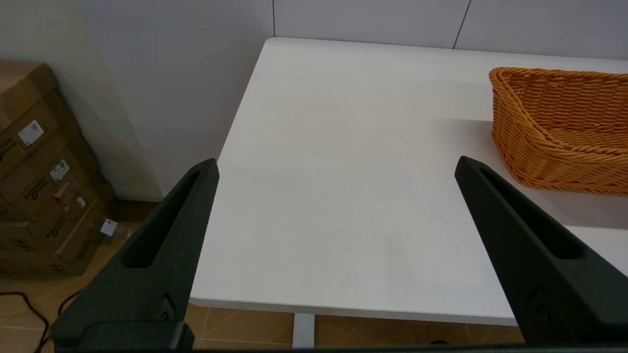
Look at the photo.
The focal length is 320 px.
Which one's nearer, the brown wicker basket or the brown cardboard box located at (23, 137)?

brown wicker basket

